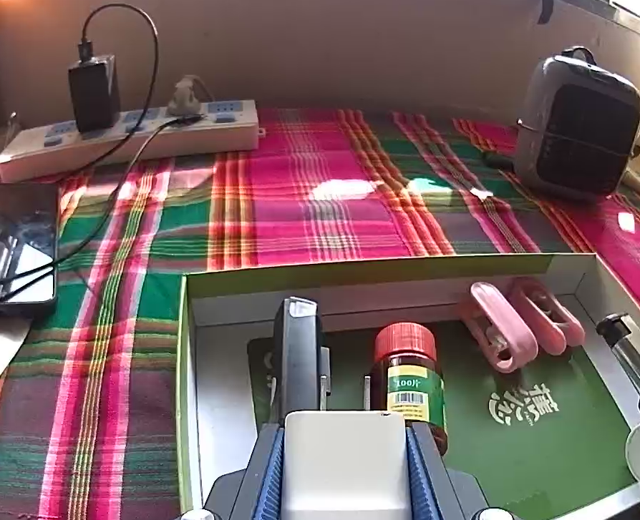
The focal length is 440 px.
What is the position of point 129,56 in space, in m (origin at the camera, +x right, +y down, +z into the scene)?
(-0.229, -0.252, 0.460)

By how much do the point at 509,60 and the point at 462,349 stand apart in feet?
1.482

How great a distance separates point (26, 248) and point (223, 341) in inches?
6.01

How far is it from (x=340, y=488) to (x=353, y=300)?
130 mm

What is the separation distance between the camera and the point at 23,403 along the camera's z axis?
17.1 centimetres

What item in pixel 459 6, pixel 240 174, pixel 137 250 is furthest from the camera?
pixel 459 6

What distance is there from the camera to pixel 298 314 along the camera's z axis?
18.9cm

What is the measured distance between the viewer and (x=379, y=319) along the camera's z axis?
0.224 meters

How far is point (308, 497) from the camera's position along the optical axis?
0.303 feet

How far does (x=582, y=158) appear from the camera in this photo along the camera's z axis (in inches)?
13.68

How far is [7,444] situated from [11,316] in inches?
2.98

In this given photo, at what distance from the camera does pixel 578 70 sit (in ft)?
1.025

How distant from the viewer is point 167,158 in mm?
369

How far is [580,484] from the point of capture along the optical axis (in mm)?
155

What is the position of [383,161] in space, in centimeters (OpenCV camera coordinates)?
(5.6, -9.0, 39.1)

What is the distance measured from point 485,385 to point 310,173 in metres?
0.225

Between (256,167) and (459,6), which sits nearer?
(256,167)

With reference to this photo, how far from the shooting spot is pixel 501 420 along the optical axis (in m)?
0.182

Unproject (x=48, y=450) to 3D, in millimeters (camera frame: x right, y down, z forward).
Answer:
(-122, 79, 155)

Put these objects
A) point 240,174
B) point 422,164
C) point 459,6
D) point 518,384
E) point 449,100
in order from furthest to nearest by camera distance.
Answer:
1. point 449,100
2. point 459,6
3. point 422,164
4. point 240,174
5. point 518,384

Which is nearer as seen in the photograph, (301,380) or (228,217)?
(301,380)

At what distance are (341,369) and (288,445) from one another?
10.0 cm

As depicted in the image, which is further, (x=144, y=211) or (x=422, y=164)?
(x=422, y=164)
